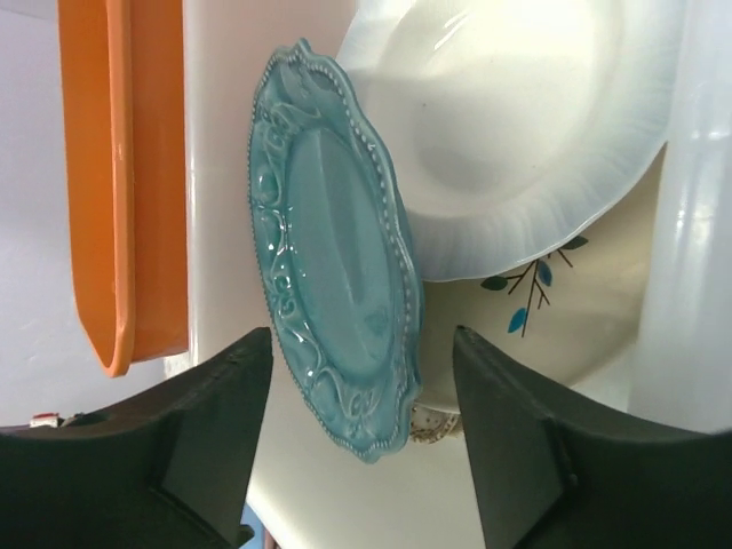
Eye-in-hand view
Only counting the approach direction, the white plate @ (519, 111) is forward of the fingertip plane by 4.2 inches.
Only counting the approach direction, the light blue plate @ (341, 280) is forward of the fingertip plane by 2.9 inches.
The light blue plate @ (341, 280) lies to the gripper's left.
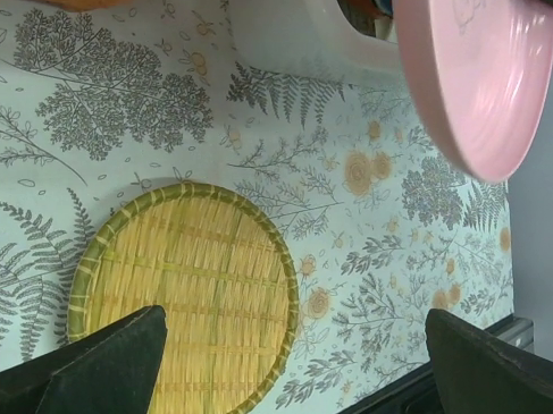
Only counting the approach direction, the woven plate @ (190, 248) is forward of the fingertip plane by 5.1 inches.
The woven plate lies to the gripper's left.
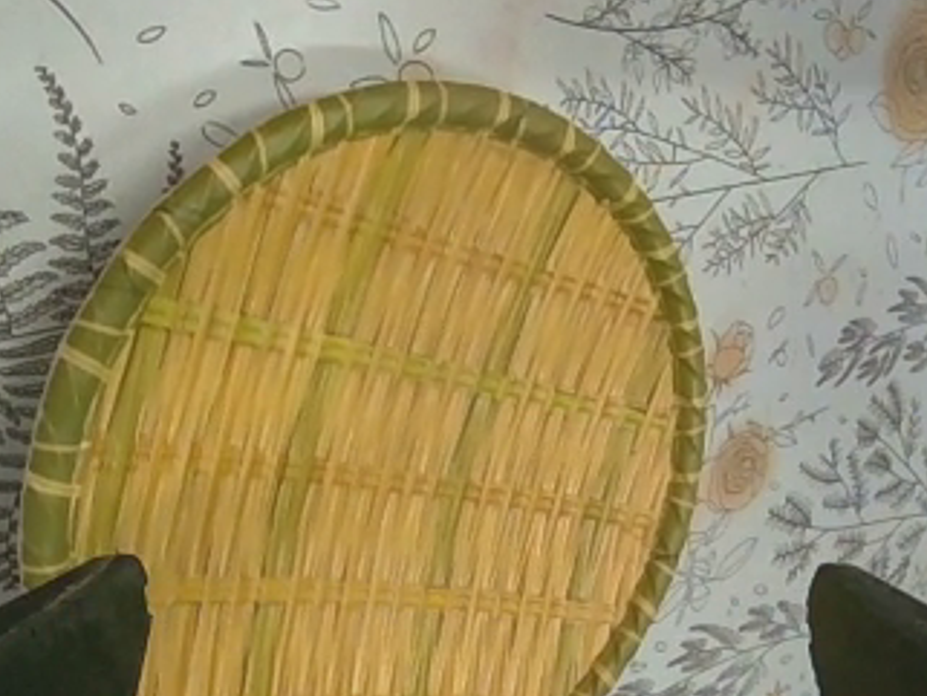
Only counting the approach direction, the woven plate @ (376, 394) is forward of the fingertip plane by 3.6 inches.
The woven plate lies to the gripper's left.
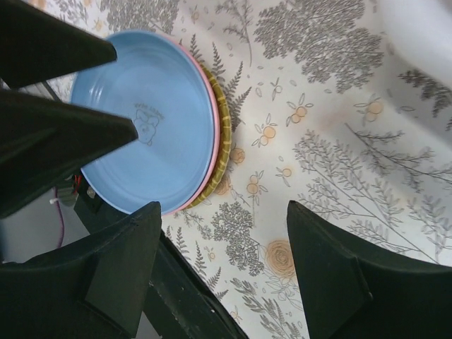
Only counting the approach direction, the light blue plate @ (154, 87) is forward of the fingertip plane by 7.3 inches.
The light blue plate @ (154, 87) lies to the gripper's left.
